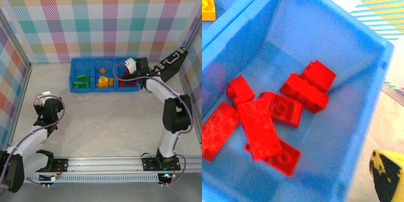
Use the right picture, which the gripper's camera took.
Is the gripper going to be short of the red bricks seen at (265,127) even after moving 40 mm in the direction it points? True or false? true
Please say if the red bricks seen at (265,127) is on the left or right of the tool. left
